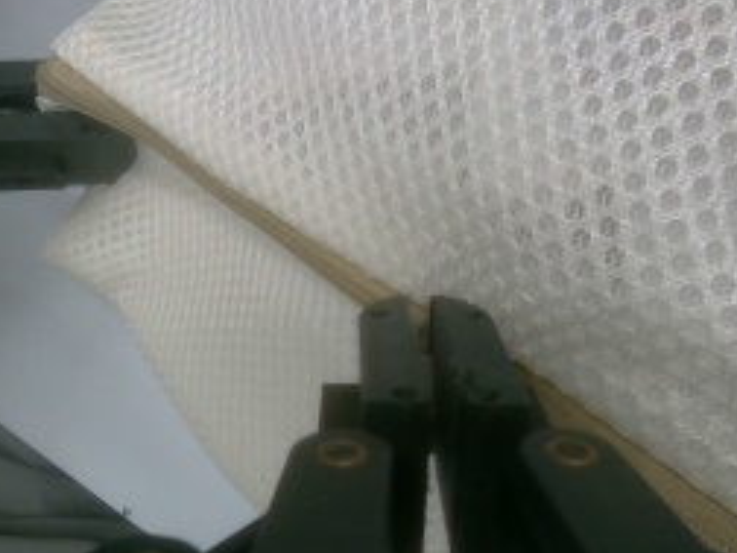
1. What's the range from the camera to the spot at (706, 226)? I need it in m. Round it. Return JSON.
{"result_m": 0.10}
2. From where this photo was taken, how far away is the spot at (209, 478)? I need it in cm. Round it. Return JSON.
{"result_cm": 21}
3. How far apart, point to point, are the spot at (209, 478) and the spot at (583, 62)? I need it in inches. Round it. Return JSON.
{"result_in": 7}
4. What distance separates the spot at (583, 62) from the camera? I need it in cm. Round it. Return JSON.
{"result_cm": 10}
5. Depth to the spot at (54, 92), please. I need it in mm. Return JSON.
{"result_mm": 149}
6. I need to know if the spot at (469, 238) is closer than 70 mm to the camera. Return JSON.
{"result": false}
